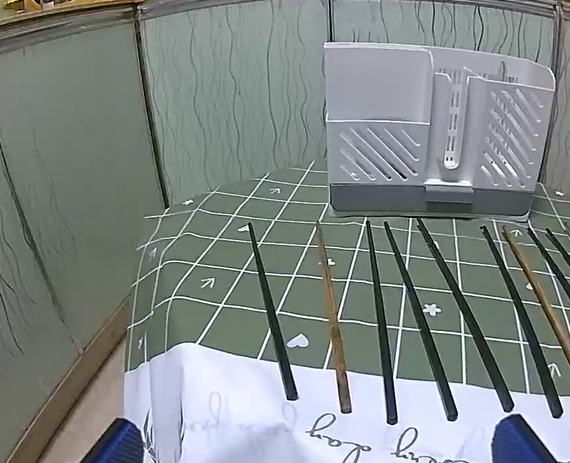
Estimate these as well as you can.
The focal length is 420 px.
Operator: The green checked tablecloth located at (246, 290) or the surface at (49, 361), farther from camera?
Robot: The surface at (49, 361)
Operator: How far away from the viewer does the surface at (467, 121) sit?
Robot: 15.7 inches
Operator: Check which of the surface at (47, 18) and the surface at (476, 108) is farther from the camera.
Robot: The surface at (47, 18)
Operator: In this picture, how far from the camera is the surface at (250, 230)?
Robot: 17.7 inches
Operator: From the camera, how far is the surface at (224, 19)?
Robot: 33.0 inches
